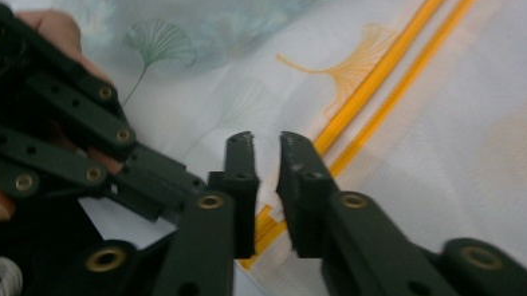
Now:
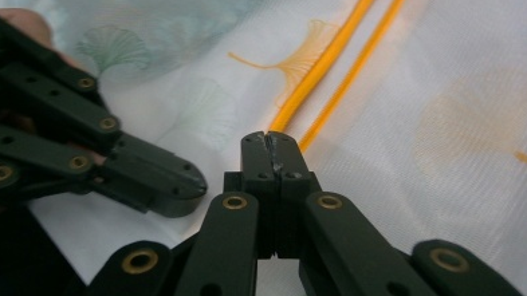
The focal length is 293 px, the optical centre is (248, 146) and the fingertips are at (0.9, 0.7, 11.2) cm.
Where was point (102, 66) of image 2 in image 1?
[148, 60]
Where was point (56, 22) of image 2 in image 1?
[105, 12]
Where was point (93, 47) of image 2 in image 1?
[139, 40]
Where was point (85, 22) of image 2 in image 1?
[133, 14]
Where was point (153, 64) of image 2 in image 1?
[198, 61]
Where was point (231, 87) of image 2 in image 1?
[277, 90]
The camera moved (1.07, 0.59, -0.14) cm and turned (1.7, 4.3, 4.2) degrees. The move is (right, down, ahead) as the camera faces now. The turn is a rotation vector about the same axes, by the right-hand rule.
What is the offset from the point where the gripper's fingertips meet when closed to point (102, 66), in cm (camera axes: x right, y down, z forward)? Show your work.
In image 1: (148, 60)
Lens distortion: small
With the camera's turn undone = (148, 60) rotated by (-1.7, -4.3, -4.2) degrees = (118, 75)
Disparity in x = 118 - 102 = 16 px
Pixels from centre = 118 - 248 = -130 px
Depth = (focal length * move right - pixels from centre * move ahead) / disparity = (293 * 1.07 - (-130) * (-0.14)) / 16 = (313.51 - 18.2) / 16 = 295.31 / 16 = 18.5 cm
Right of the camera ~ -9.3 cm
Down from the camera ~ -5.2 cm
From the fingertips = (right, down, depth) - fingertips = (-9.3, -5.2, 18.5) - (0.9, 0.7, 11.2) = (-10.2, -5.9, 7.3) cm
Would the fingertips close on that exact spot? no
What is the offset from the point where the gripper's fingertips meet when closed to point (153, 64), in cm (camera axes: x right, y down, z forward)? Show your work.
In image 1: (198, 61)
Lens distortion: small
With the camera's turn undone = (198, 61) rotated by (-1.7, -4.3, -4.2) degrees = (170, 74)
Disparity in x = 170 - 153 = 17 px
Pixels from centre = 170 - 248 = -78 px
Depth = (focal length * move right - pixels from centre * move ahead) / disparity = (293 * 1.07 - (-78) * (-0.14)) / 17 = (313.51 - 10.92) / 17 = 302.59 / 17 = 17.8 cm
Right of the camera = (x - centre x) * depth / focal length = (153 - 248) * 17.8 / 293 = -5.8 cm
Down from the camera = (y - centre y) * depth / focal length = (64 - 146) * 17.8 / 293 = -5.0 cm
From the fingertips = (right, down, depth) - fingertips = (-5.8, -5.0, 17.8) - (0.9, 0.7, 11.2) = (-6.7, -5.7, 6.6) cm
Would the fingertips close on that exact spot? no
